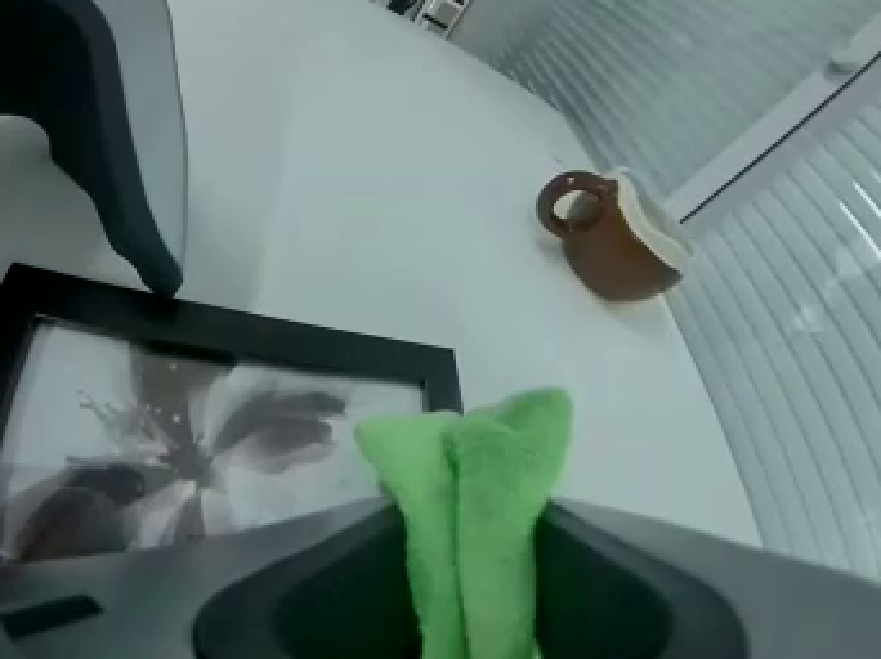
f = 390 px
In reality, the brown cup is sixty-nine millimetres wide.
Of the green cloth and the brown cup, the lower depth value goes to the green cloth.
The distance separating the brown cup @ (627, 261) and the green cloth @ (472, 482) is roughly two hundred one millimetres.
